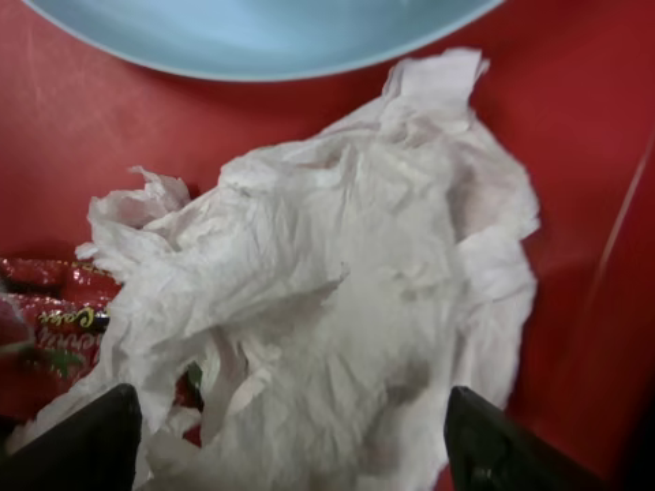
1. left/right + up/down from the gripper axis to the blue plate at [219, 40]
It's 0.020 m to the left and 0.072 m up in the gripper's frame.
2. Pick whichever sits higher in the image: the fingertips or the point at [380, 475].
In the image, the fingertips appear higher than the point at [380, 475].
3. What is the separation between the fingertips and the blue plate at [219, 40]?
0.095 m from the fingertips.
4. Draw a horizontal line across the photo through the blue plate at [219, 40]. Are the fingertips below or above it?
In the photo, the fingertips are below the blue plate at [219, 40].
